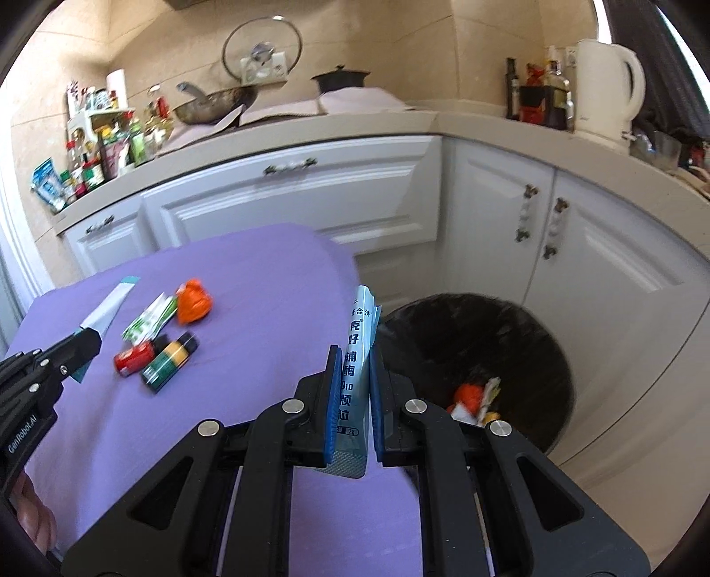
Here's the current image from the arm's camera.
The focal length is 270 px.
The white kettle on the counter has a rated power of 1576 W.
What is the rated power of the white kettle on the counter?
1576 W

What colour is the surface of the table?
Purple

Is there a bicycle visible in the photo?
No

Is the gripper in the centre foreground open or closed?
Closed on a sachet

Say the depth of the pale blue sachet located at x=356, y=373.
approx. 10.8 cm

